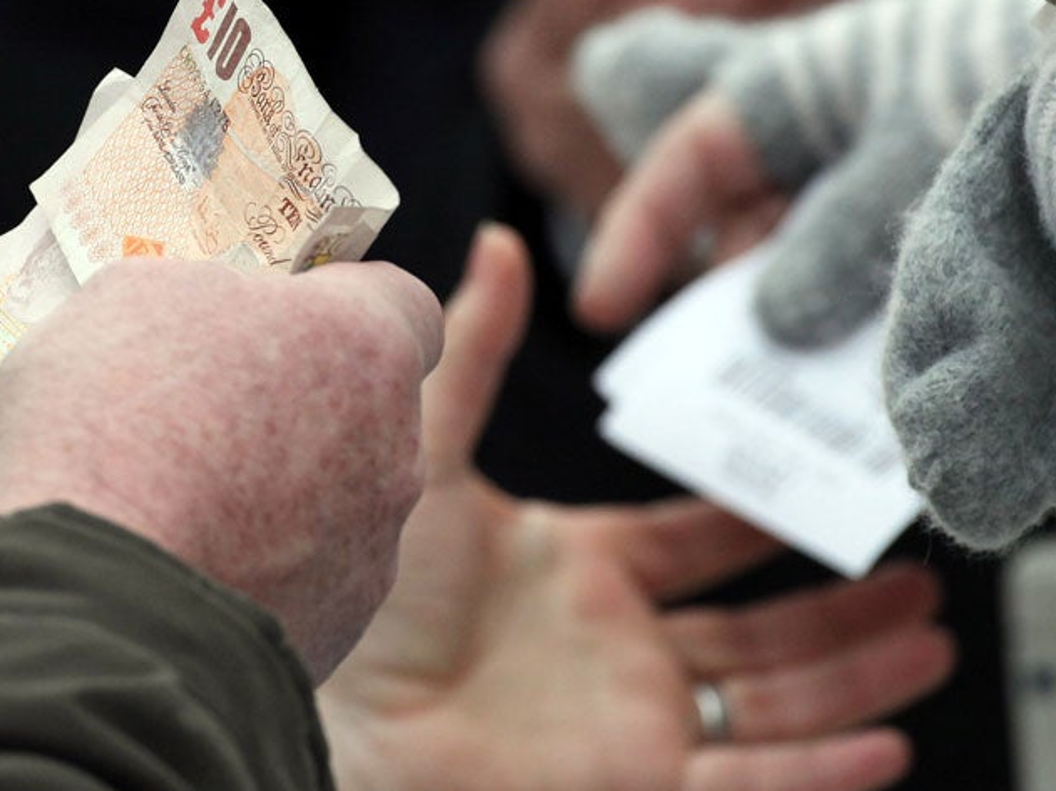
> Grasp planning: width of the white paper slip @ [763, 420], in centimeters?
~6.7 cm
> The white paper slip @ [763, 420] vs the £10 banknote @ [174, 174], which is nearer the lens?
the £10 banknote
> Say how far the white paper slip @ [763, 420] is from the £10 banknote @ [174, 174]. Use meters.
~0.276 m
